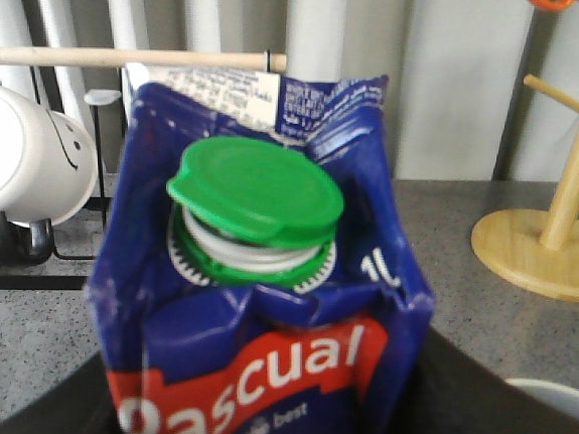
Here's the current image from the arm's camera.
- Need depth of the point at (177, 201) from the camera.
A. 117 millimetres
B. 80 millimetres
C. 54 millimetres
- B. 80 millimetres
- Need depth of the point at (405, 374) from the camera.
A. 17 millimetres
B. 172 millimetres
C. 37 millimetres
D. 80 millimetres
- D. 80 millimetres
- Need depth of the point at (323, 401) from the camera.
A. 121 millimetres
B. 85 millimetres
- B. 85 millimetres
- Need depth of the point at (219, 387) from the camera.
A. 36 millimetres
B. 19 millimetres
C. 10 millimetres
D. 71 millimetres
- D. 71 millimetres
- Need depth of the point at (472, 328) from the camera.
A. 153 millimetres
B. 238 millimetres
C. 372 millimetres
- C. 372 millimetres
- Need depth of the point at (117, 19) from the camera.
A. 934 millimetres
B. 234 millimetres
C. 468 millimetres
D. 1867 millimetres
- C. 468 millimetres
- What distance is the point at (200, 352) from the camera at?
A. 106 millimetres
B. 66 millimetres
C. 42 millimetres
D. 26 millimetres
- B. 66 millimetres
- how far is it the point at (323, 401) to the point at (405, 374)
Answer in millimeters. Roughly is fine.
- 15 millimetres
